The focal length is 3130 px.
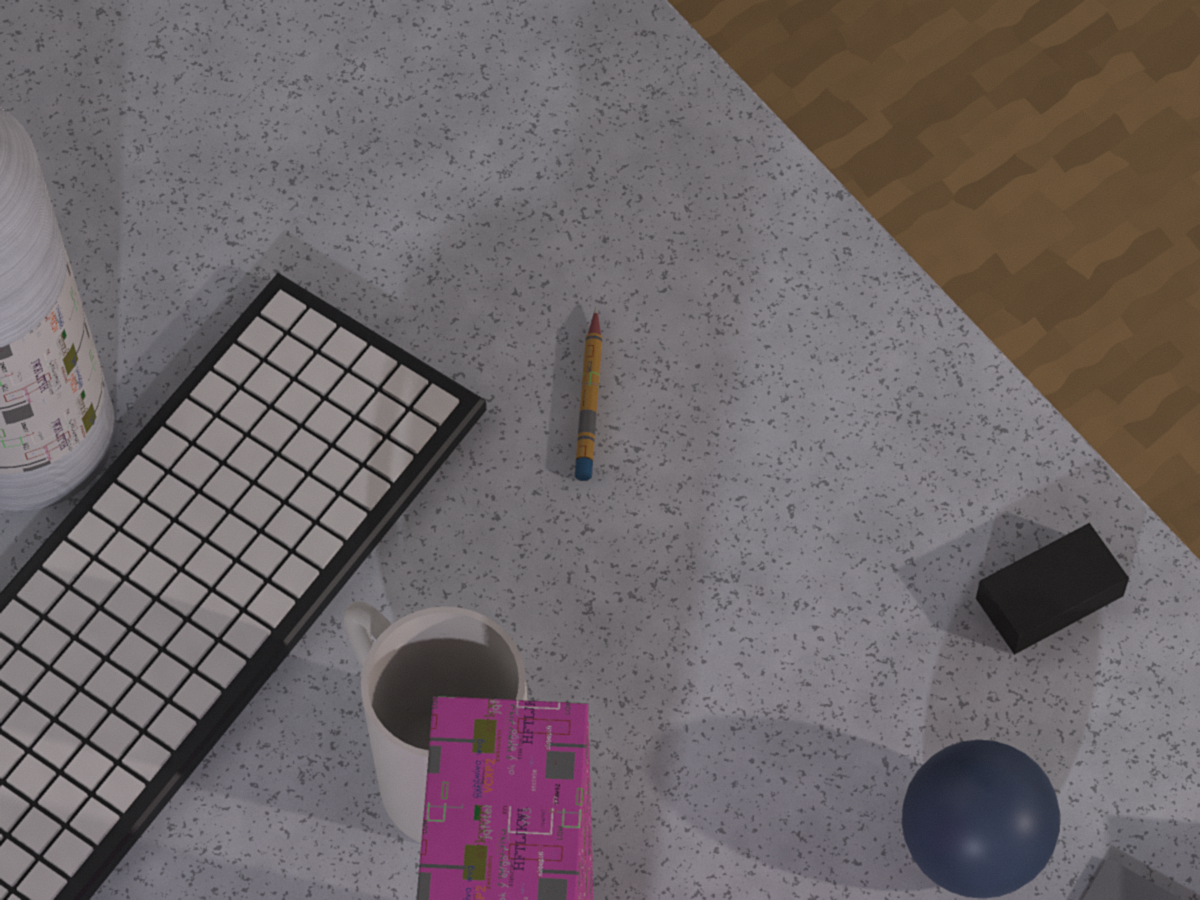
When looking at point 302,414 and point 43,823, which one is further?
point 302,414

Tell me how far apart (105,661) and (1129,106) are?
4.177ft

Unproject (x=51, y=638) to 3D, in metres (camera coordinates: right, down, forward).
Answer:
(-0.260, 0.089, 1.483)

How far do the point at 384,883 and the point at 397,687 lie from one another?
93mm

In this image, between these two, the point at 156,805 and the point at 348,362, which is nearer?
the point at 156,805

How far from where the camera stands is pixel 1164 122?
249.6cm

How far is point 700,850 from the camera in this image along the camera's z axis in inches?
57.03

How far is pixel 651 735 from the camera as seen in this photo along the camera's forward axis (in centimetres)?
147.6

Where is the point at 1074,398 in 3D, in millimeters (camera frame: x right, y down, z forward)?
(361, -39, 2379)

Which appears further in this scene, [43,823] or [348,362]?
[348,362]

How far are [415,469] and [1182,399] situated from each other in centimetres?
100.5

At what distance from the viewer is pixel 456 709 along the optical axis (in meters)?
1.18

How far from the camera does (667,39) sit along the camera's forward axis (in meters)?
1.66

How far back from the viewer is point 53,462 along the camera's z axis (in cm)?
150.1

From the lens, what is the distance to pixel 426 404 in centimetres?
154.0

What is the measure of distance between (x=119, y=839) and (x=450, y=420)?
26.4cm

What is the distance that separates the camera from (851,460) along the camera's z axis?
5.064 feet
